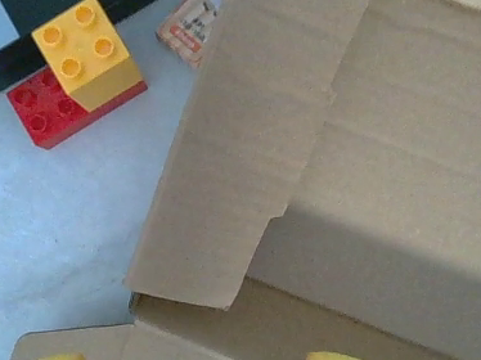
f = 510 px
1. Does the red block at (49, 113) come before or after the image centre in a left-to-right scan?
Before.
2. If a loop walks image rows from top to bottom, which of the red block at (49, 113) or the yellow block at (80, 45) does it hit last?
The red block.
